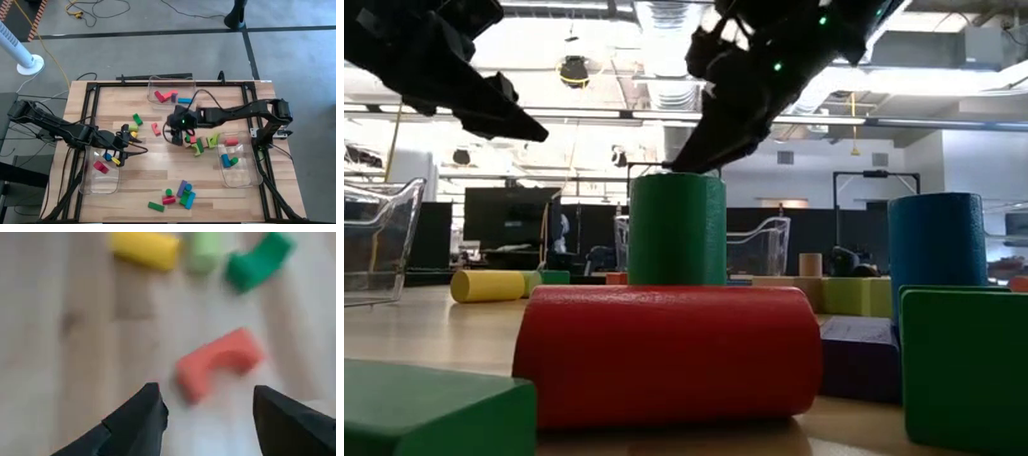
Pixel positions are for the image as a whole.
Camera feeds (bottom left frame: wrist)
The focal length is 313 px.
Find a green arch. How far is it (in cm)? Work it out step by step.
Pixel: (260, 260)
Edges: (227, 280), (291, 238)
Apparent size = sqrt((291 - 227)**2 + (280 - 238)**2) = 77 px
Actual size ~ 6.9 cm
Depth = focal length * actual size / apparent size = 313 * 6.9 / 77 = 28.0 cm
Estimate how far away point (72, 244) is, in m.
0.301
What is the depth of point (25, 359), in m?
0.247
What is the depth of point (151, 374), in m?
0.250
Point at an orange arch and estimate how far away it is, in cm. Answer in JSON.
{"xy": [218, 364], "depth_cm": 23.5}
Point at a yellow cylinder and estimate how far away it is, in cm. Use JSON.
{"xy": [145, 243], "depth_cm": 27.7}
